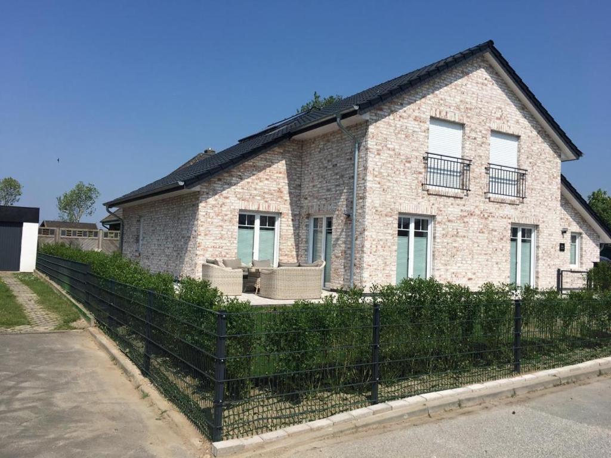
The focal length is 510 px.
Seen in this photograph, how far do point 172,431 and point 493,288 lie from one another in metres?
4.67

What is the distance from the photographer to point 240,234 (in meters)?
14.5

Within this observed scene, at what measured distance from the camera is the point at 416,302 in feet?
20.3

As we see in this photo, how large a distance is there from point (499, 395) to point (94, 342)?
6282 millimetres

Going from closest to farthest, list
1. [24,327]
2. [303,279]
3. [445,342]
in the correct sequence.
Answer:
[445,342]
[24,327]
[303,279]

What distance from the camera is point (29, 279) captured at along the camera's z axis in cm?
1900

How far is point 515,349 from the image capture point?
674cm

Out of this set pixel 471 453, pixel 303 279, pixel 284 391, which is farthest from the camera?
pixel 303 279

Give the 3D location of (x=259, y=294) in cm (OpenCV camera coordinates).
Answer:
(-113, 162, 1265)

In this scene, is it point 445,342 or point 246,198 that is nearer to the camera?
point 445,342

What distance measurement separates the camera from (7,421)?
15.6 ft

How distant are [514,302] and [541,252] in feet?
33.8

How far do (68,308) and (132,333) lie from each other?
5.35 meters

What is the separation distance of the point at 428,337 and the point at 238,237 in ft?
30.0

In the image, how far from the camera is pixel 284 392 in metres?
5.08

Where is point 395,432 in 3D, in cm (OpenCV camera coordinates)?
(84, 191, 477)

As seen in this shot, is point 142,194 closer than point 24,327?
No

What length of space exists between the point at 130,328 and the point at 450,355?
171 inches

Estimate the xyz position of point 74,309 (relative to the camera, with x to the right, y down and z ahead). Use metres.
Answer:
(-5.21, 1.82, 11.49)

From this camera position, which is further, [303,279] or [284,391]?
[303,279]

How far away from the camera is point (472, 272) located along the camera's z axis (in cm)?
1451

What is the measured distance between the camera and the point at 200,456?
4207mm

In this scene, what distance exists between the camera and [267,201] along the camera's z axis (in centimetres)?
1473
